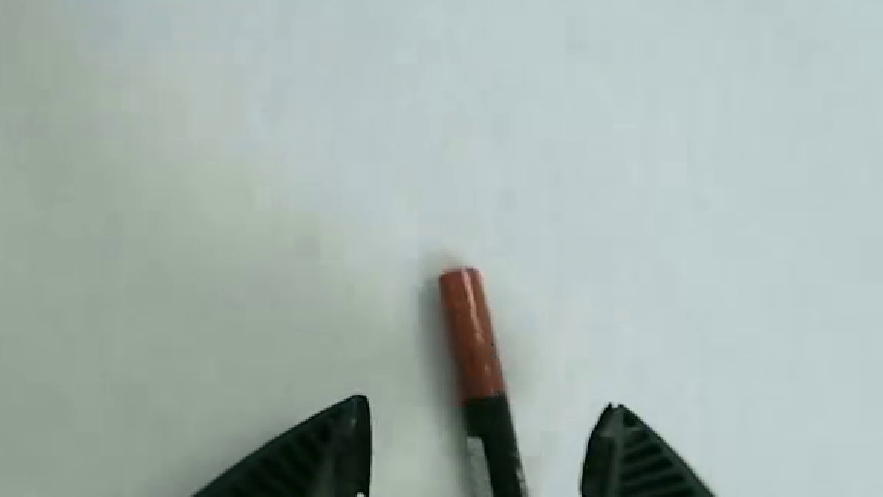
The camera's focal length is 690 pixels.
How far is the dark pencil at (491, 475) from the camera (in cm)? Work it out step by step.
Real size ≈ 1.0 cm
Endpoints: (473, 479), (522, 469)
Size in pixels = √((522 − 473)² + (479 − 469)²) = 50 px
Distance from the camera = focal length × real size / size in pixels = 690 × 1.0 / 50 = 13.8 cm
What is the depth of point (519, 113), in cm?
14.7
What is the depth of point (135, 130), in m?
0.140
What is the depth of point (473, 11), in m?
0.146
